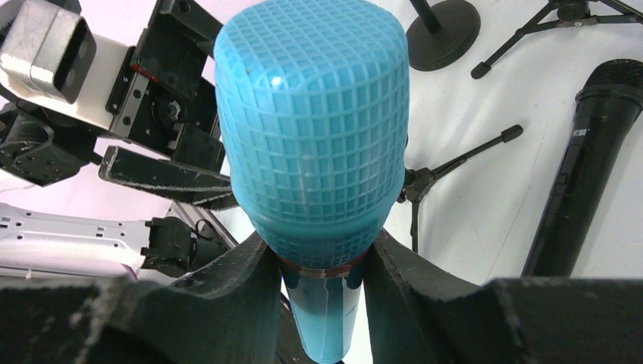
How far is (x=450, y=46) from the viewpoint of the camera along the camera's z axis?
0.436 metres

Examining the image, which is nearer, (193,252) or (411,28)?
(411,28)

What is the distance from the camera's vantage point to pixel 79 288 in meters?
0.034

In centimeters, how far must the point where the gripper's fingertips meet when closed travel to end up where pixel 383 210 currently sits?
7.1

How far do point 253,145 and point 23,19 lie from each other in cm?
17.8

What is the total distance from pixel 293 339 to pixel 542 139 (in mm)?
396

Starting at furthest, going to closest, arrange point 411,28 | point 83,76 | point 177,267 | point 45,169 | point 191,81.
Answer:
point 177,267 → point 411,28 → point 45,169 → point 191,81 → point 83,76

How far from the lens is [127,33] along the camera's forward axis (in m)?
0.667

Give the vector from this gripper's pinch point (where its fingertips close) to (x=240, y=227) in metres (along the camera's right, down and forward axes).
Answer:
(-0.160, 0.067, 0.478)

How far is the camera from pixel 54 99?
19.0cm

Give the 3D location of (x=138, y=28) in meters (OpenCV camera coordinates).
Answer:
(-0.388, -0.323, 0.674)

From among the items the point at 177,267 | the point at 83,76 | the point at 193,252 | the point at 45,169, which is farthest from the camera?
the point at 193,252

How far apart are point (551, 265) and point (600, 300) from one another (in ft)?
0.977

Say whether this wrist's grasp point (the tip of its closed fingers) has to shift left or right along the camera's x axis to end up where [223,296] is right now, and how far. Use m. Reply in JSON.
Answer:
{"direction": "left", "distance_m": 0.018}

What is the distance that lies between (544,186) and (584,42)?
0.538 ft

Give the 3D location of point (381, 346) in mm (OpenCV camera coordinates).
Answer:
(16, 46, 92)

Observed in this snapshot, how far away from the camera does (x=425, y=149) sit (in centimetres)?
42.4

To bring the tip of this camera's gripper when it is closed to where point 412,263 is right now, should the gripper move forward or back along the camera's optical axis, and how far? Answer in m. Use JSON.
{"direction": "back", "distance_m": 0.060}

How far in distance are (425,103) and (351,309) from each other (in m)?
0.379

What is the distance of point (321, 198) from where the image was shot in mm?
70

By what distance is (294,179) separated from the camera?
66 millimetres

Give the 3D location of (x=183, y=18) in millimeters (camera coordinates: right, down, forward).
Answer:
(-96, -113, 221)

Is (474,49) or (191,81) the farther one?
(474,49)

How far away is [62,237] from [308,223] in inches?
20.69

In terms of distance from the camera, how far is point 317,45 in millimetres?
60

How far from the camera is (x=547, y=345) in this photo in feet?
0.099

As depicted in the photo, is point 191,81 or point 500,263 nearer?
point 191,81
